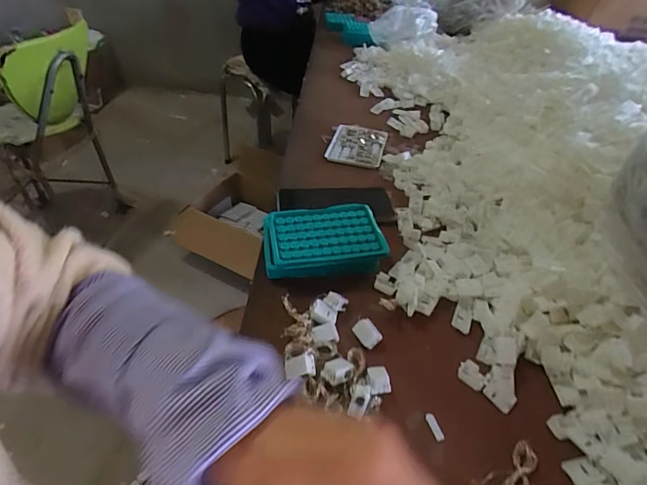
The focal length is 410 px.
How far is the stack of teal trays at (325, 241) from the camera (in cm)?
49.8
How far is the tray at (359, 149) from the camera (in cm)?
73.3
